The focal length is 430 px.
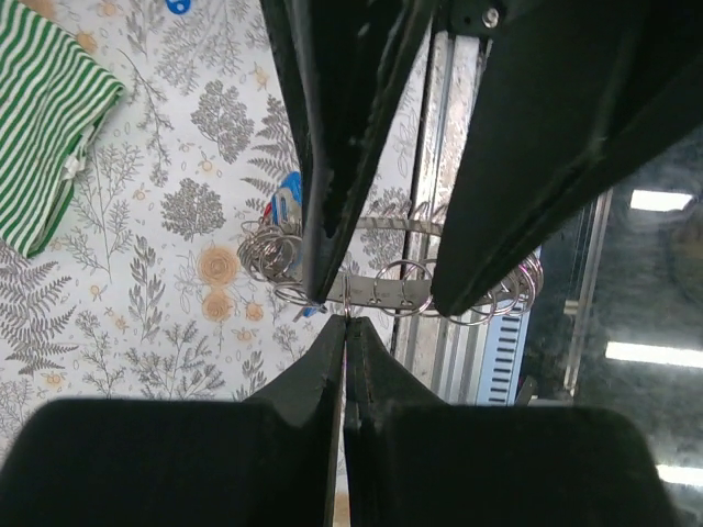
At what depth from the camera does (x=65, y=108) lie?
378 millimetres

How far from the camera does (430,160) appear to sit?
408 mm

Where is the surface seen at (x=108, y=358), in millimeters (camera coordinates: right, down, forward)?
(-253, 92, 436)

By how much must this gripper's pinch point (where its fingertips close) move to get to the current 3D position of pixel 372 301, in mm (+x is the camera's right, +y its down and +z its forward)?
(11, -6, 15)

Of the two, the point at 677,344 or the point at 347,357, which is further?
the point at 677,344

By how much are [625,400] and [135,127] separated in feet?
1.848

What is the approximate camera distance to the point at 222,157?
16.01 inches

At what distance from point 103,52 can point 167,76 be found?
0.205ft

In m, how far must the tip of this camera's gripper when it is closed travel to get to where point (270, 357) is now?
0.306

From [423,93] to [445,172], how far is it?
0.253 ft

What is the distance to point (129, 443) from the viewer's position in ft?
0.103

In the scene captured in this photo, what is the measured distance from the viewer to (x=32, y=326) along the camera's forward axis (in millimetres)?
431

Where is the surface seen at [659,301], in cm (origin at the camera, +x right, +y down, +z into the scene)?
(30.9, 3.2, 42.7)

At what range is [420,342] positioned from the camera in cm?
43.3

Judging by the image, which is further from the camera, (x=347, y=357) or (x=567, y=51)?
(x=347, y=357)

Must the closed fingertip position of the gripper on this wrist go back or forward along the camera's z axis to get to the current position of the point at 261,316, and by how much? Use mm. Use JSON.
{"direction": "forward", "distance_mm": 280}

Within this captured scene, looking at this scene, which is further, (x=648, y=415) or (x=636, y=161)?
(x=648, y=415)

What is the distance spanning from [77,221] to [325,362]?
1.382 feet

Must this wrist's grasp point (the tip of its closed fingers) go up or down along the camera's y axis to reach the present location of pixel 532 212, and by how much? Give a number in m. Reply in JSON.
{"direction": "up", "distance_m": 0.028}

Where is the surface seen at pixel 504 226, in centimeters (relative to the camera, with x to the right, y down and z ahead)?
(2.7, -0.8, 7.7)

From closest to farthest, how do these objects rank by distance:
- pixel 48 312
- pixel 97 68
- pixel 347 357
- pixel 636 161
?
pixel 636 161
pixel 347 357
pixel 97 68
pixel 48 312

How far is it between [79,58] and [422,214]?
342mm

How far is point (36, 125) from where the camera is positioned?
1.276 feet

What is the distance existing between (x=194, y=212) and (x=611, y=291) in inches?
16.55

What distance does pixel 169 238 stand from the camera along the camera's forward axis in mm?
418

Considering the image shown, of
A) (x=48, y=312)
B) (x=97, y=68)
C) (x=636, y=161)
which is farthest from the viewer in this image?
(x=48, y=312)

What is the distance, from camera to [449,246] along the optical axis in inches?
3.78
